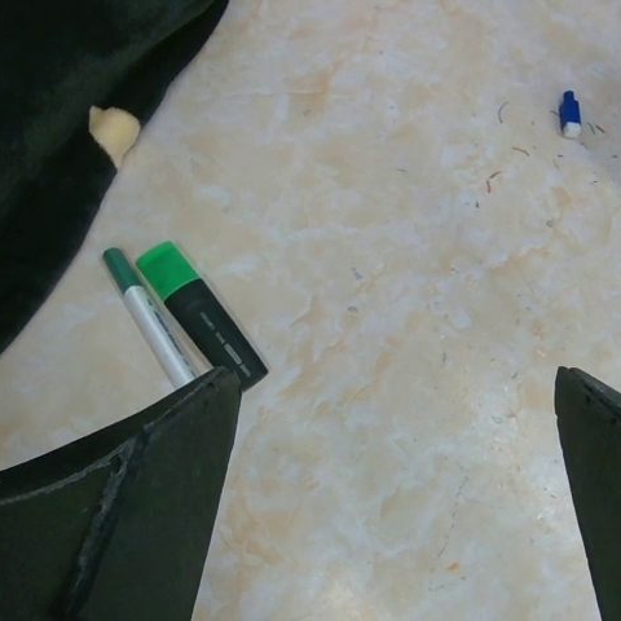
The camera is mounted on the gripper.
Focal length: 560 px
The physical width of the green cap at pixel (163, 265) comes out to 2.6 cm.
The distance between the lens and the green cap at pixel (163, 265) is 34.2 cm.
